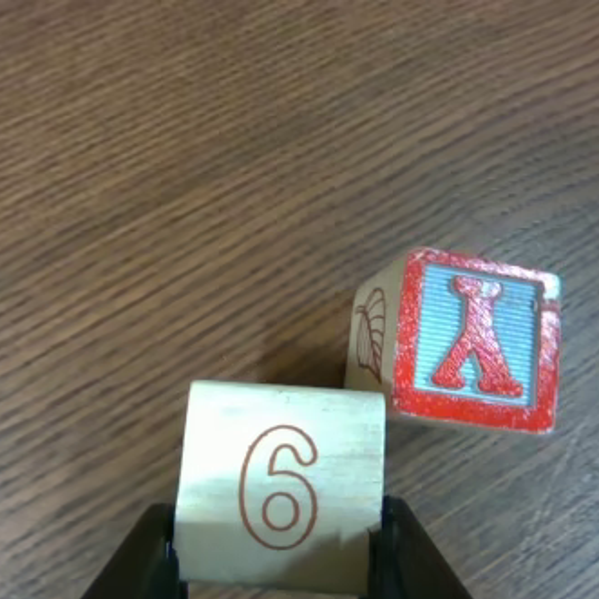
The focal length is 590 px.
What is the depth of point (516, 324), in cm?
10.4
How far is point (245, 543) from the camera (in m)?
0.09
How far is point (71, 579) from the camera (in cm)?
11.5
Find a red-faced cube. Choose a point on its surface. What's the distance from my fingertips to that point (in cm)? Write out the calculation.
Where the fingertips would meet: pixel (273, 535), depth ~ 9.5 cm
Red-faced cube: pixel (455, 313), depth ~ 10.3 cm
Ahead = object depth - fingertip depth = 10.3 - 9.5 = 0.8 cm
Right of the fingertips ~ 3.2 cm
Down from the fingertips ~ -3.6 cm
Distance = sqrt(ahead**2 + right**2 + down**2) = sqrt(0.8**2 + 3.2**2 + (-3.6)**2) = 4.9 cm
